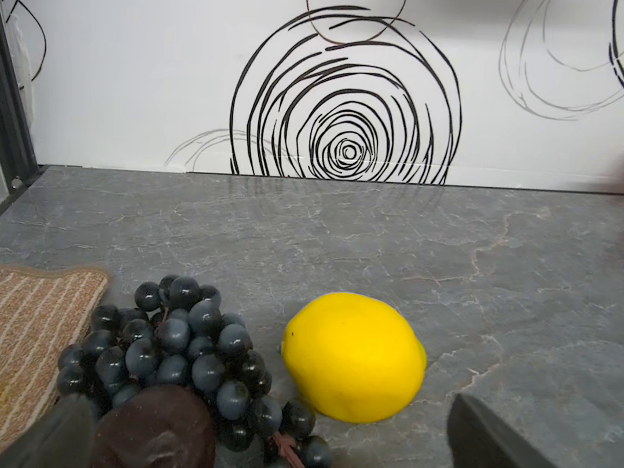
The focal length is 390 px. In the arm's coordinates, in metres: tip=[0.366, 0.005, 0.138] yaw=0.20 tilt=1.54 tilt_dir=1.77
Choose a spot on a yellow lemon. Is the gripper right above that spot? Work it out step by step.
Yellow lemon: at (353, 352)
Going straight down, the gripper lands: below the image
Gap right in the image ≈ 0.053 m
Gap up in the image ≈ 0.092 m
Image right, in the arm's axes = (cos(yaw), sin(yaw)) = (cos(0.20), sin(0.20)) = (0.980, 0.199)
Image up, in the arm's axes = (-sin(yaw), cos(yaw)) = (-0.199, 0.980)
Move = gap right · image right + gap up · image up = 0.053 · (0.980, 0.199) + 0.092 · (-0.199, 0.980) = (0.034, 0.101) m
Target = tip + move = (0.366, 0.005) + (0.034, 0.101) = (0.400, 0.106) m
Length of the move = √(0.034² + 0.101²) = 0.107 m
Lined up (within 0.02 m)? 0.107 ≥ 0.02, so no
